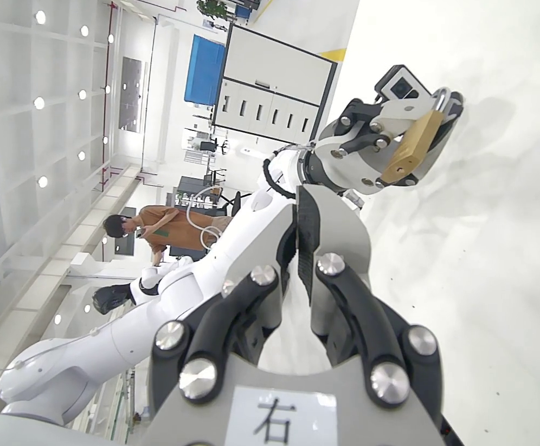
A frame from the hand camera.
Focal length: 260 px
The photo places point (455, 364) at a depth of 10.3 in.
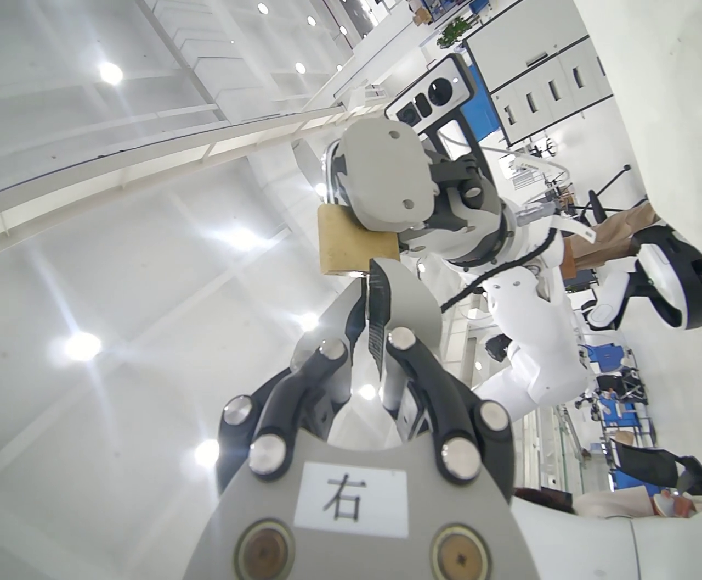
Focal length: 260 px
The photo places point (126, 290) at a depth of 90.4 in.
